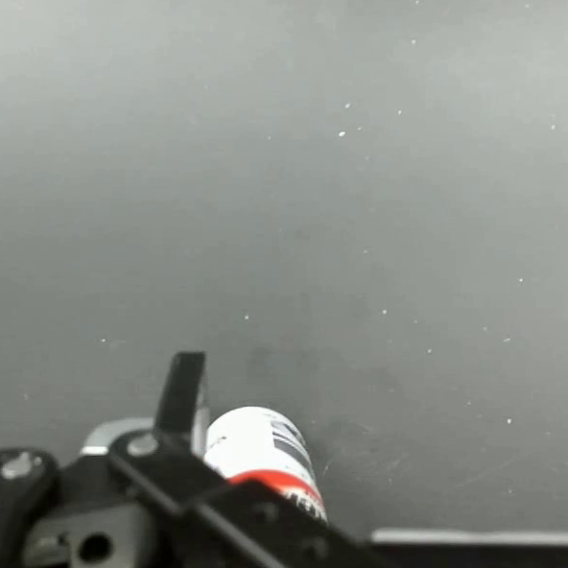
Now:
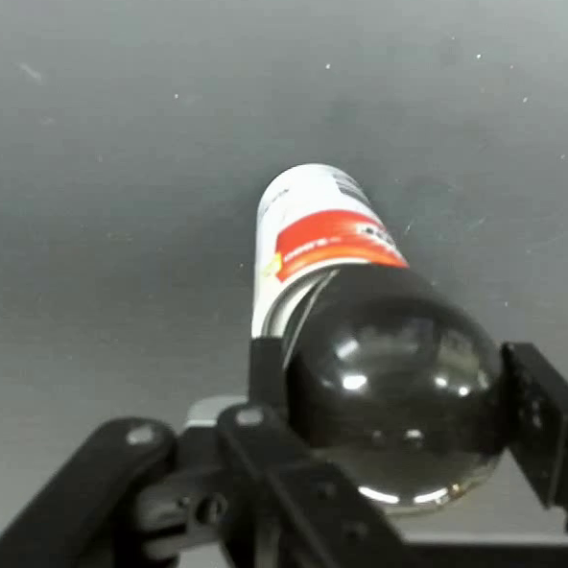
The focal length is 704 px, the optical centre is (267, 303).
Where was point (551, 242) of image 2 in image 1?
[466, 483]
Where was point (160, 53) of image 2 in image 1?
[91, 302]
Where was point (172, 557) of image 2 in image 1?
on the gripper
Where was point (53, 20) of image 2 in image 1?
out of view
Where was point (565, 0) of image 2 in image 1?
[458, 266]
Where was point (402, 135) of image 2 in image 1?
[317, 380]
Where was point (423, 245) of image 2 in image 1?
[342, 485]
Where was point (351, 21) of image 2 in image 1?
[268, 279]
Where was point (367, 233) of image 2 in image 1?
hidden
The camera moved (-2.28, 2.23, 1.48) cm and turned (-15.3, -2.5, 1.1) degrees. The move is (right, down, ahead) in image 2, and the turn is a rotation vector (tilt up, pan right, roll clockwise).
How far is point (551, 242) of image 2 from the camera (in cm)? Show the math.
Match in image 1: (466, 483)
Lens distortion: small
Without the rotation = (466, 483) rotated by (15.3, 2.5, -1.1) degrees = (495, 288)
Parallax in x = 495 - 551 = -56 px
Pixels from centre = 495 - 267 = 228 px
Depth = (focal length * move right - pixels from centre * move ahead) / parallax = (704 * (-2.28) - 228 * 1.48) / (-56) = (-1605.12 - 337.44) / (-56) = -1942.56 / (-56) = 34.7 cm
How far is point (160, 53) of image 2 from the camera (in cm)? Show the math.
Match in image 1: (91, 302)
Lens distortion: small
Without the rotation = (91, 302) rotated by (15.3, 2.5, -1.1) degrees = (116, 114)
Parallax in y = 114 - 53 = 61 px
Pixels from centre = 114 - 303 = -189 px
Depth = (focal length * move down - pixels from centre * move ahead) / parallax = (704 * 2.23 - (-189) * 1.48) / 61 = (1569.92 - (-279.72)) / 61 = 1849.64 / 61 = 30.3 cm
